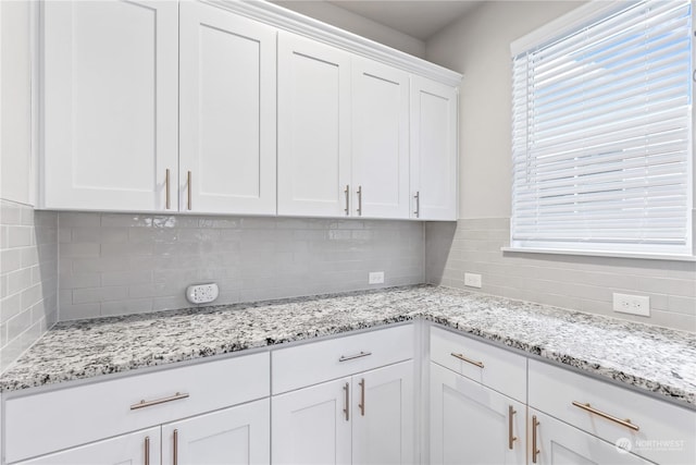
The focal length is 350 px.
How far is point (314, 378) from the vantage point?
139cm

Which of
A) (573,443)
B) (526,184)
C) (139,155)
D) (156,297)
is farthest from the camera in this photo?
(526,184)

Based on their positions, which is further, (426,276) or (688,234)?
(426,276)

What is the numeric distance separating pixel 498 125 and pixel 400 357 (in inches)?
57.6

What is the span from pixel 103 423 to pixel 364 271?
5.13ft

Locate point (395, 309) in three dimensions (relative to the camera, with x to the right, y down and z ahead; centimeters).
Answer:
(24, 38, 173)

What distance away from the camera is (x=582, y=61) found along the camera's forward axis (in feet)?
5.59

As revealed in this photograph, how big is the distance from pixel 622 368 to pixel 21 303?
1.82m

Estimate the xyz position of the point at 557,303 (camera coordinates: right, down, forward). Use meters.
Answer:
(1.08, 0.36, 1.79)

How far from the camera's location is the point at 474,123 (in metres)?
2.23

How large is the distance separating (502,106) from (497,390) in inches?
61.8

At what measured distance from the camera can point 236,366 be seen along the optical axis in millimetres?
1214

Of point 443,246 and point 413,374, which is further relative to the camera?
point 443,246

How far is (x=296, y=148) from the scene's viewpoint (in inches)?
66.5

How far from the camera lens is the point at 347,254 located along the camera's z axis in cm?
224

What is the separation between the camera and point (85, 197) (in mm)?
1261

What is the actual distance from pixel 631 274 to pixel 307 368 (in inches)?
57.0

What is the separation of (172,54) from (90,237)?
857mm

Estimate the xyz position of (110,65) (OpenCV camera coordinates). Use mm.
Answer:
(-888, -622, 1299)

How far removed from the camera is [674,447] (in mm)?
901

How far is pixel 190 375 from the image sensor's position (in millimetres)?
1140

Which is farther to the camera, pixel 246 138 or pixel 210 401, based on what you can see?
pixel 246 138

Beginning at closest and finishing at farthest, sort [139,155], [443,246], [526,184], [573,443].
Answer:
[573,443]
[139,155]
[526,184]
[443,246]
